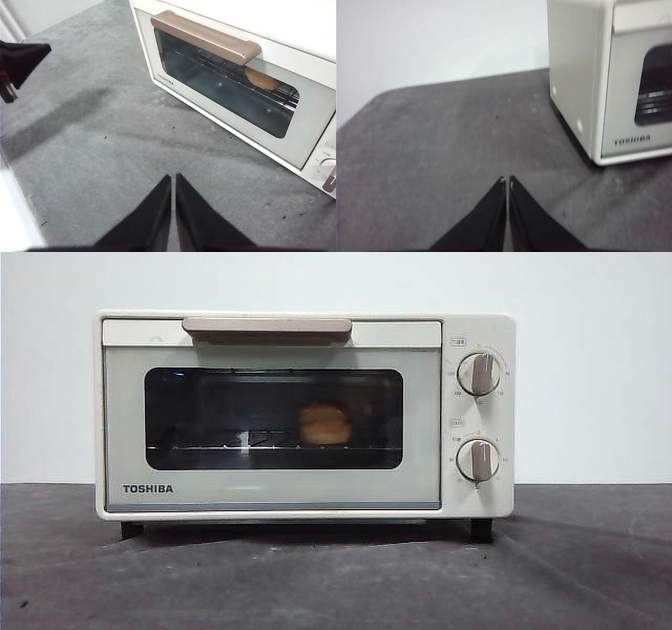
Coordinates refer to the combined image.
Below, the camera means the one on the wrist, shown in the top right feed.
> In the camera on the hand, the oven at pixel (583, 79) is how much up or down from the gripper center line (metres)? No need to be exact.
up by 0.03
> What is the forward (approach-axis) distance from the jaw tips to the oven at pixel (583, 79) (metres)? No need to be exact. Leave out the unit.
0.15
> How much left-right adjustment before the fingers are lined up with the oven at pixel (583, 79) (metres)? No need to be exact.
right by 0.08
